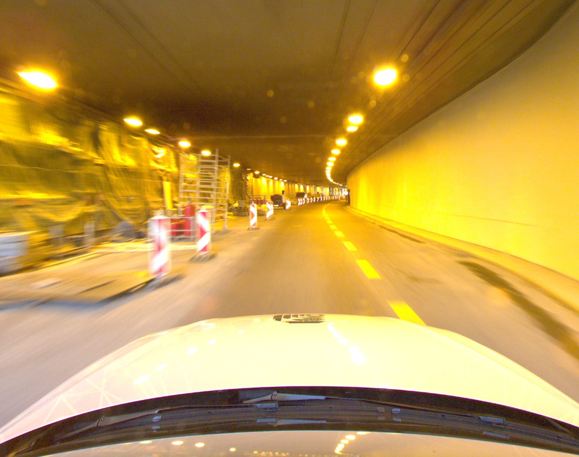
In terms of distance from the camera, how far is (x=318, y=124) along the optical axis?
1269 centimetres

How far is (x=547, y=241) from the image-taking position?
594 centimetres

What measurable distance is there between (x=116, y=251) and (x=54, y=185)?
8.28 feet

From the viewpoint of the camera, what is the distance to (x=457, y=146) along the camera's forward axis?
30.9 feet

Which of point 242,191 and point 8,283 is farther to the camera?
point 242,191

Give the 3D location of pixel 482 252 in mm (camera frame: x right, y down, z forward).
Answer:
(4674, 550, 7658)

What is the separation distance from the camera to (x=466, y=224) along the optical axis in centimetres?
927

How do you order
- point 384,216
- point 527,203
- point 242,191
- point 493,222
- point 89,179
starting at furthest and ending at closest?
point 242,191 → point 384,216 → point 89,179 → point 493,222 → point 527,203

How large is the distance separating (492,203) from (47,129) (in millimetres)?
12013

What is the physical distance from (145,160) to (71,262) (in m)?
7.21

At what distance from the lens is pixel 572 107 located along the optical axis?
15.7ft

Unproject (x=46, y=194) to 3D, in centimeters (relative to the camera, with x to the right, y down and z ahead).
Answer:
(-660, -95, 864)

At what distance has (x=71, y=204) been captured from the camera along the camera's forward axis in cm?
943

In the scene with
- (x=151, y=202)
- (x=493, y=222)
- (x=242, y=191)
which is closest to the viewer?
(x=493, y=222)

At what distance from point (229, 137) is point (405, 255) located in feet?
35.3

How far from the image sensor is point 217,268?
6869 millimetres

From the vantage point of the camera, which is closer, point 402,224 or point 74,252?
point 74,252

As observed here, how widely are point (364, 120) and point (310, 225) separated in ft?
19.7

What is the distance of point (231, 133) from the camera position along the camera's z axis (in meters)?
14.2

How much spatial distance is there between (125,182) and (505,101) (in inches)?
503

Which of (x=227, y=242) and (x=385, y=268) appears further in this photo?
(x=227, y=242)

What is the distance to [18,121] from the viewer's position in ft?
25.1

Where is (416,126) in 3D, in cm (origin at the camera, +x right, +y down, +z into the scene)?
(530, -420, 1269)
